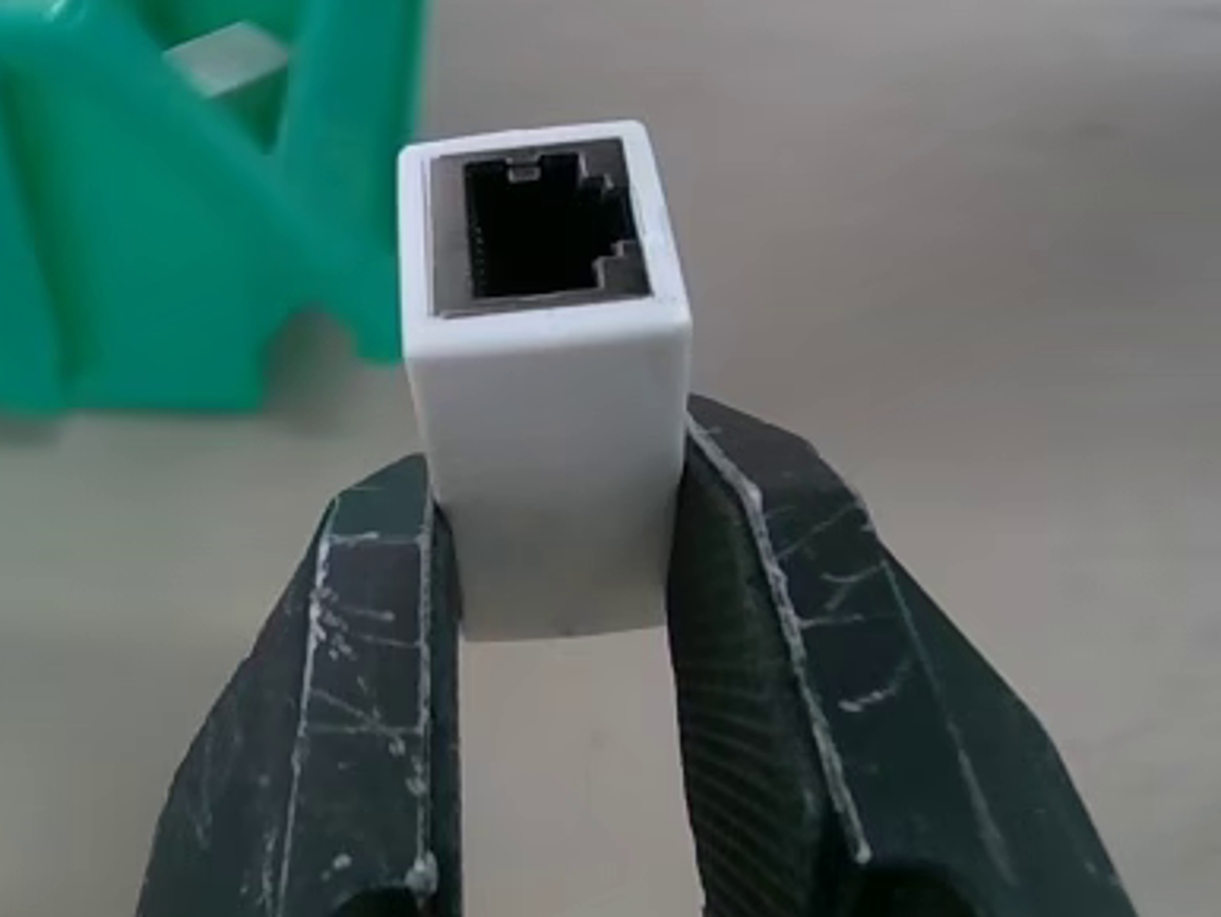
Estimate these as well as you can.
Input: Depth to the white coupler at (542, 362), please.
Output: 7.5 cm
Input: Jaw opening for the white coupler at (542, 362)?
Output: 1.7 cm
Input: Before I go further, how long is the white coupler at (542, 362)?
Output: 3.8 cm
